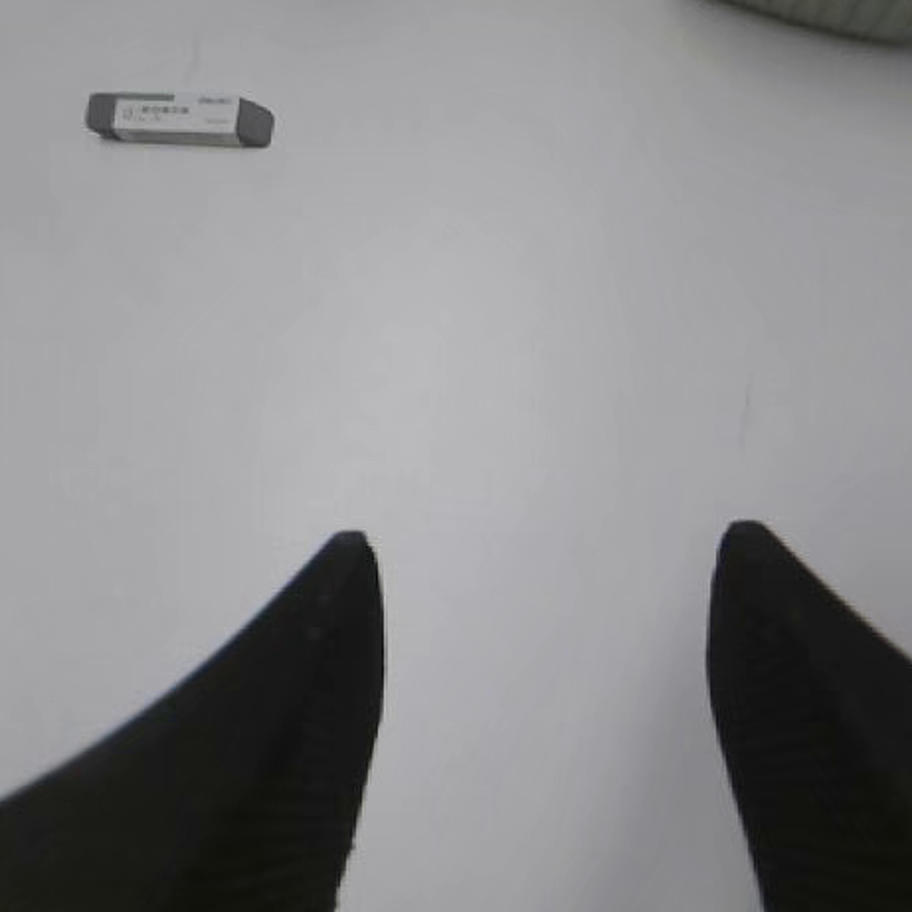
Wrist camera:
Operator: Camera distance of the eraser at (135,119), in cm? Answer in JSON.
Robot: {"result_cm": 35.0}
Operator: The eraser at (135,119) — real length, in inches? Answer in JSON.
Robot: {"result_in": 2.5}
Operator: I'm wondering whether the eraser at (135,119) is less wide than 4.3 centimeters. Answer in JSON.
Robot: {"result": true}
